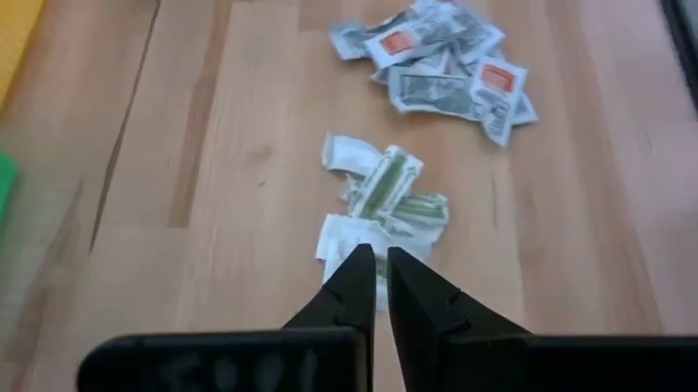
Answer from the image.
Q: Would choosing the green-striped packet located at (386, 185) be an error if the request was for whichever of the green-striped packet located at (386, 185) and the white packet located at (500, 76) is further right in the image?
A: yes
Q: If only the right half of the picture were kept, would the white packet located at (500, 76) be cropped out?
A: no
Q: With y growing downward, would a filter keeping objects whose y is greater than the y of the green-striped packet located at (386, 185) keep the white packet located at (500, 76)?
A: no
